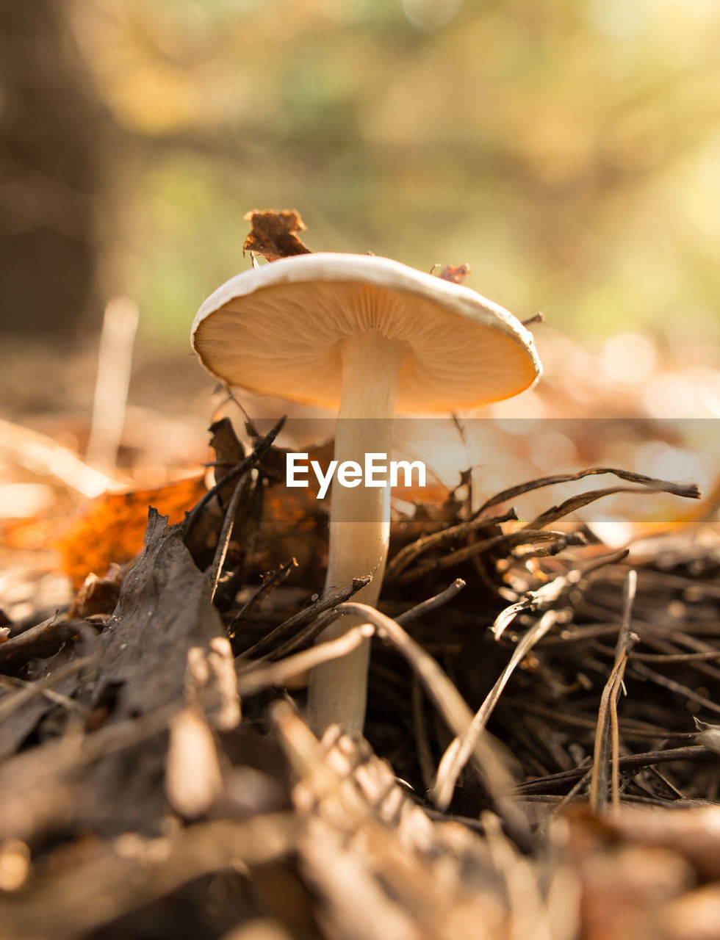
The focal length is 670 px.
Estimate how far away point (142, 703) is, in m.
0.079
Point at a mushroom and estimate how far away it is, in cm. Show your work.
Pixel: (369, 381)
Edge pixels: (350, 731), (361, 257)
Span in pixels = sqrt((361 - 350)**2 + (731 - 257)**2) = 474 px
True span ~ 8.4 cm
Depth = focal length * true span / span in pixels = 670 * 8.4 / 474 = 11.9 cm
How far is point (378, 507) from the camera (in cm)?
12.0
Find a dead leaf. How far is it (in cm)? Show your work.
Pixel: (120, 526)
Edge pixels: (61, 561), (202, 479)
Span in pixels = sqrt((202 - 61)**2 + (561 - 479)**2) = 163 px
True span ~ 3.3 cm
Depth = focal length * true span / span in pixels = 670 * 3.3 / 163 = 13.6 cm
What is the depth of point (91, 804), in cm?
7.0
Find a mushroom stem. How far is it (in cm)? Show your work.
Pixel: (355, 522)
Edge pixels: (339, 722), (372, 330)
Span in pixels = sqrt((372 - 339)**2 + (722 - 330)**2) = 393 px
True span ~ 7.0 cm
Depth = focal length * true span / span in pixels = 670 * 7.0 / 393 = 11.9 cm
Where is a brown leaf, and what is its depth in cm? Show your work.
Pixel: (275, 233)
Edge pixels: (251, 229), (309, 249)
Span in pixels = sqrt((309 - 251)**2 + (249 - 229)**2) = 61 px
True span ~ 1.0 cm
Depth = focal length * true span / span in pixels = 670 * 1.0 / 61 = 11.0 cm
